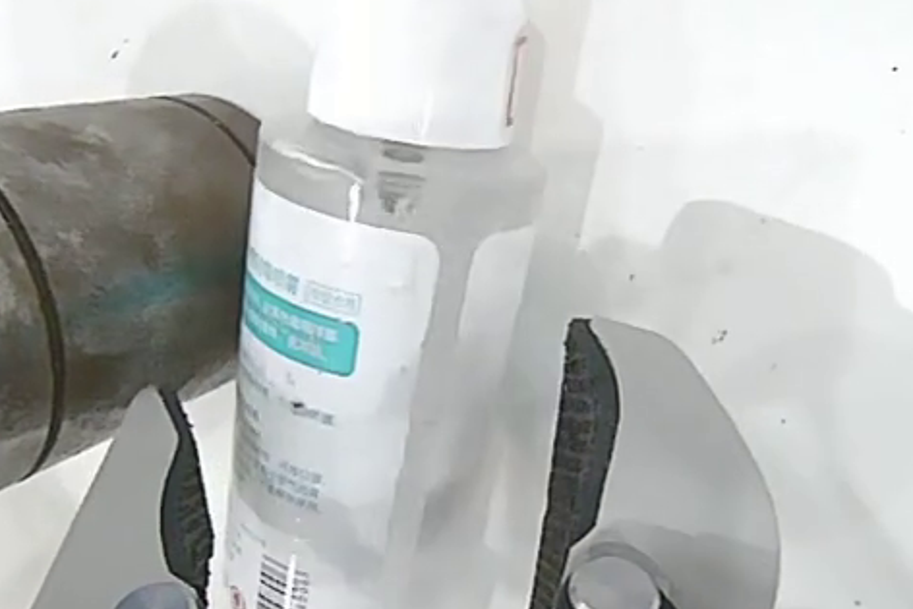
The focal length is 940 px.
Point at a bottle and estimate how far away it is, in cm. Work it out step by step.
Position in the image: (393, 213)
Edges: (247, 239), (523, 279)
Span in the image = sqrt((523 - 247)**2 + (279 - 239)**2) = 279 px
True span ~ 3.6 cm
Depth = focal length * true span / span in the image = 940 * 3.6 / 279 = 12.1 cm
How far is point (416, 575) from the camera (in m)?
0.137
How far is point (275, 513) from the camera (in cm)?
13.0
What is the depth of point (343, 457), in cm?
12.4
